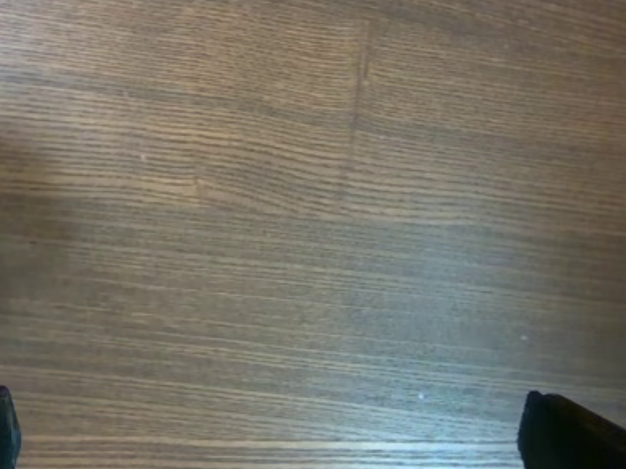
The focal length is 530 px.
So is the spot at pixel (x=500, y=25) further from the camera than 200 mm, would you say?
yes
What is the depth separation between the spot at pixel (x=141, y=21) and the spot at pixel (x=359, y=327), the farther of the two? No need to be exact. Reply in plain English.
Subtracting the depth of the spot at pixel (x=141, y=21) from that of the spot at pixel (x=359, y=327) gives 37 mm.
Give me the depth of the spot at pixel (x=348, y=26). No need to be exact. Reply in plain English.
The distance from the camera to the spot at pixel (x=348, y=26) is 266 mm.
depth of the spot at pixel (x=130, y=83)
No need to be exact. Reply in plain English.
From where the picture was taken, the spot at pixel (x=130, y=83) is about 246 mm away.
